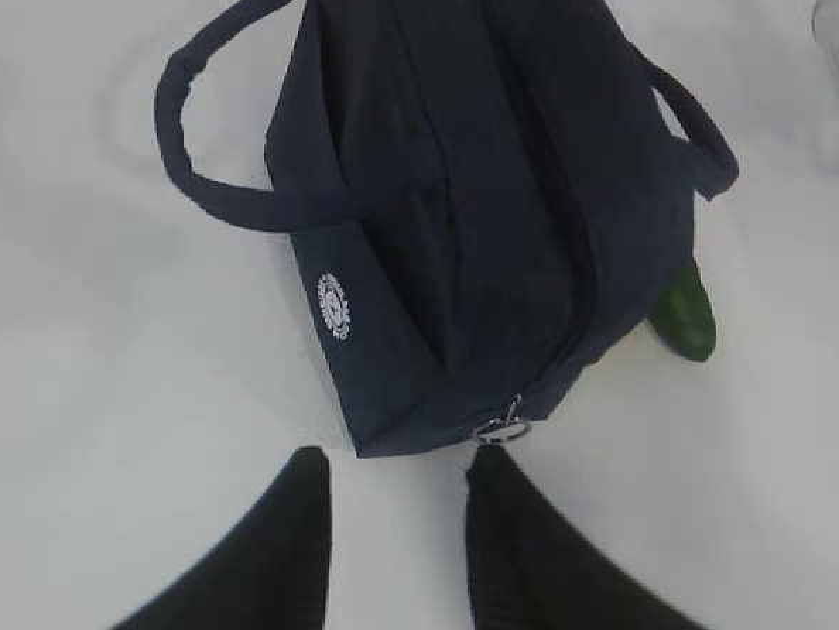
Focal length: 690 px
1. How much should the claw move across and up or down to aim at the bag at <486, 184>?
right: 1.2 inches; up: 1.3 inches
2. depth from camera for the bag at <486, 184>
9.3 inches
